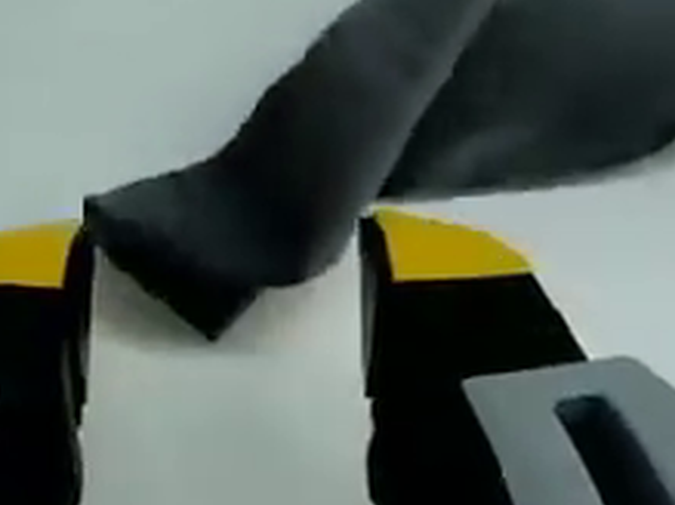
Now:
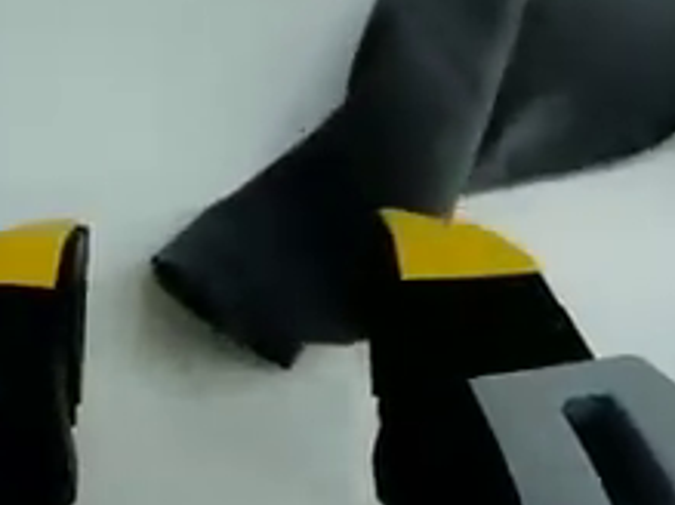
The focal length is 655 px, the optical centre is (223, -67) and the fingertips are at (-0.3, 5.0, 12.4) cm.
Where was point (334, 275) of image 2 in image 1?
[278, 249]
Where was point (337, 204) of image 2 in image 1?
[278, 192]
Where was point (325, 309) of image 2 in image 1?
[270, 283]
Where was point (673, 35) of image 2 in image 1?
out of view
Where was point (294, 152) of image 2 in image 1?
[231, 143]
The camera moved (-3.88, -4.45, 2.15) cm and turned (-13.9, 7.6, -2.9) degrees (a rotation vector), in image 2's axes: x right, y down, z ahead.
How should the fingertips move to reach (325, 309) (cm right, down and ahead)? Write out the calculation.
Same point in image 1: (270, 283)
Lens distortion: too large to triangulate
Depth ≈ 13.9 cm
Right of the camera ≈ 2.5 cm
Down from the camera ≈ 9.1 cm
From the fingertips = (right, down, depth) - fingertips = (2.5, 9.1, 13.9) - (-0.3, 5.0, 12.4) = (2.8, 4.1, 1.5) cm
Between the fingers? no
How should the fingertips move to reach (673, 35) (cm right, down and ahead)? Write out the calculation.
Same point in image 1: out of view, so can't triangulate
Depth ≈ 24.1 cm
Right of the camera ≈ 20.2 cm
Down from the camera ≈ 4.6 cm
From the fingertips = (right, down, depth) - fingertips = (20.2, 4.6, 24.1) - (-0.3, 5.0, 12.4) = (20.5, -0.4, 11.7) cm
Between the fingers? no
